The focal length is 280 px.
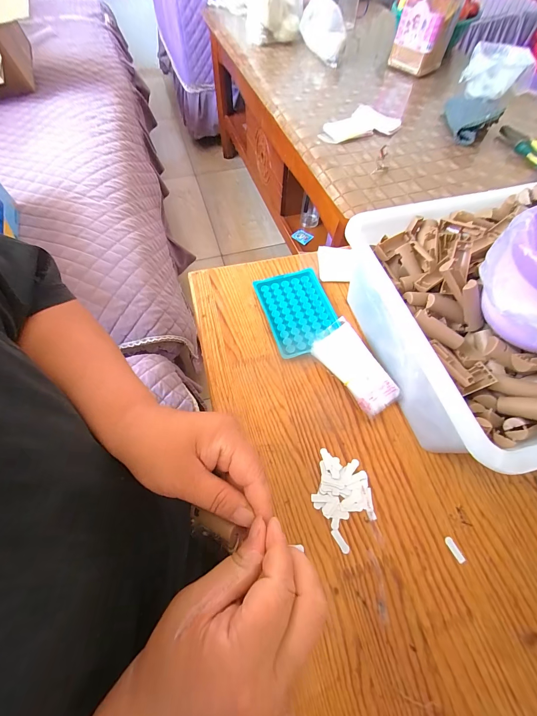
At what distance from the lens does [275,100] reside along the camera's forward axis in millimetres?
762

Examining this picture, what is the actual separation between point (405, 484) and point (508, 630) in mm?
135

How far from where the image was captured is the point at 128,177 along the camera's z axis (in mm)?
739

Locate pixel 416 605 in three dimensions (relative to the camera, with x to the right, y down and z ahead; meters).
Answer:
(0.134, 0.222, 0.254)

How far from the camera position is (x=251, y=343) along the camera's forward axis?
14.71 inches

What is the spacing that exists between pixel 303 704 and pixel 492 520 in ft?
0.771

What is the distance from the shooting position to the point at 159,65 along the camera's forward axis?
188.2 cm

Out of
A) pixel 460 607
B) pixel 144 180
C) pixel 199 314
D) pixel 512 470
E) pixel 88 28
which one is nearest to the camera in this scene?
pixel 512 470

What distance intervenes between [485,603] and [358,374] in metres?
0.237

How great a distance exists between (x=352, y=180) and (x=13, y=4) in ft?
3.428

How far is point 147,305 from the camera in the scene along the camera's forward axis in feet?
1.884

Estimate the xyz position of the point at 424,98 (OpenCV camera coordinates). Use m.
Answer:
(0.423, -0.701, 0.762)

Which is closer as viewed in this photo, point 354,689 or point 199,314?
point 354,689

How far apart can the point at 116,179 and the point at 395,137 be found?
684mm

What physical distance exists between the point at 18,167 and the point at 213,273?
64.0 cm

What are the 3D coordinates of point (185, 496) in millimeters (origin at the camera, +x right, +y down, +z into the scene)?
(-57, 96, 194)

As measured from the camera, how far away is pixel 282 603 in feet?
0.488

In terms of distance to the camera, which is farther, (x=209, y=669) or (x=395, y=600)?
(x=395, y=600)

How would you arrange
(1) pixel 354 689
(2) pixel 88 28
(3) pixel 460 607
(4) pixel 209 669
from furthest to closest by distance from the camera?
(2) pixel 88 28 > (3) pixel 460 607 > (1) pixel 354 689 > (4) pixel 209 669

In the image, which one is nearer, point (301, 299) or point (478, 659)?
point (478, 659)

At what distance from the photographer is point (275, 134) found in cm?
81.1

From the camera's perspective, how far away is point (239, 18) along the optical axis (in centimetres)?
112.9

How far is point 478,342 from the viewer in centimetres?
27.3
